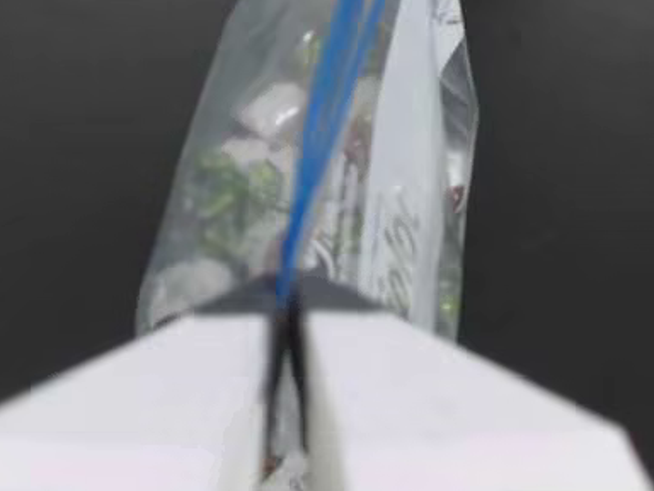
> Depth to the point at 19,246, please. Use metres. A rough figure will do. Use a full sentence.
The camera sees the point at 19,246 at a depth of 0.32 metres.
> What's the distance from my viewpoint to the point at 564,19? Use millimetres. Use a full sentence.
The point at 564,19 is at a depth of 407 millimetres.
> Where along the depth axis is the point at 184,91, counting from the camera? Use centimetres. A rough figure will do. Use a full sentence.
The point at 184,91 appears at a camera distance of 36 centimetres.
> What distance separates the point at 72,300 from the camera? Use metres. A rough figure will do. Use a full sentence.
Measured from the camera, the point at 72,300 is 0.31 metres away.
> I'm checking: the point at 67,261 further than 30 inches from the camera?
Nope
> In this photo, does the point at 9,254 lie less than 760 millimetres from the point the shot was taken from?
Yep
